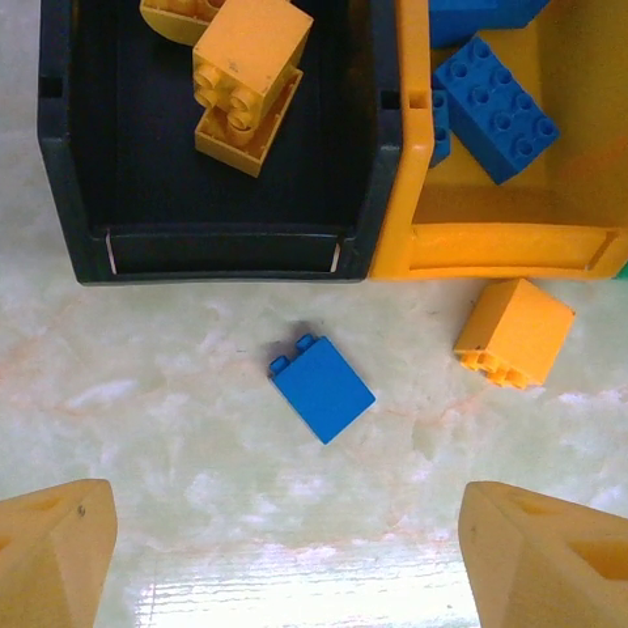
Query: If I push the black bin seen at (59, 157) from its right side, will it move away from the centre or toward the centre of the photo?
(a) toward the centre
(b) away from the centre
Result: b
Query: Suppose the frame were flipped horizontally; would the tilted orange brick seen at (513, 334) then be rightward of the small blue brick seen at (322, 389)?
(a) no
(b) yes
Result: a
Query: Wiping the photo from its left edge toward its right edge, which gets reached sooner, the small blue brick seen at (322, 389) or the tilted orange brick seen at (513, 334)?
(a) the tilted orange brick
(b) the small blue brick
Result: b
